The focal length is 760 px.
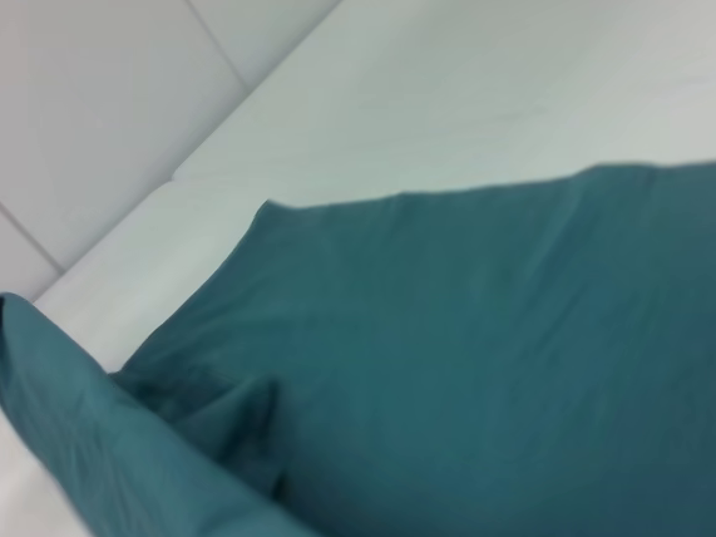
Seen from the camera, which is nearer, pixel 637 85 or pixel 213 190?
pixel 637 85

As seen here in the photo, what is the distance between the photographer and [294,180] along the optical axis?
762 millimetres

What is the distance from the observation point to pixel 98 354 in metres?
0.703

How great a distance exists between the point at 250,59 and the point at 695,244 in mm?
898

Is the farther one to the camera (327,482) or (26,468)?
(26,468)

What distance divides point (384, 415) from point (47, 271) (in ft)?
2.259

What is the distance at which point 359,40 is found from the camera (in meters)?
1.025

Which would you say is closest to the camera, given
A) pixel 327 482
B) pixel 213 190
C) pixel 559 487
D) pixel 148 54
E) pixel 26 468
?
pixel 559 487

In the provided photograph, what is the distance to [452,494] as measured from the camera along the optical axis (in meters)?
0.341

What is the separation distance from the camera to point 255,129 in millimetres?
983

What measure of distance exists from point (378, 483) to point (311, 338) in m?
0.153

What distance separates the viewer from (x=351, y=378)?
44.9 centimetres

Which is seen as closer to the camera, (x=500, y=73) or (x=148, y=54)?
(x=500, y=73)

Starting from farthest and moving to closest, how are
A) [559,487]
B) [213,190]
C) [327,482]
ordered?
[213,190] > [327,482] > [559,487]

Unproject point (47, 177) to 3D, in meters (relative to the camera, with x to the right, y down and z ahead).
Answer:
(-0.388, -0.114, 0.956)

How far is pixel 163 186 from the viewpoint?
1.026 metres

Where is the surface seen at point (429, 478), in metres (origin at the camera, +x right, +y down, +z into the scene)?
(0.033, 0.098, 0.356)

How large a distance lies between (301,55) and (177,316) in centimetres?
61.5

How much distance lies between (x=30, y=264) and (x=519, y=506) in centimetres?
79.3

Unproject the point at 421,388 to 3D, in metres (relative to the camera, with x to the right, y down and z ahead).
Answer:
(0.034, 0.064, 0.408)

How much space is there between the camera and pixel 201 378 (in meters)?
0.543

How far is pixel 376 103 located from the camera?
80.0cm

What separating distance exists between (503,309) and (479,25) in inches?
18.83
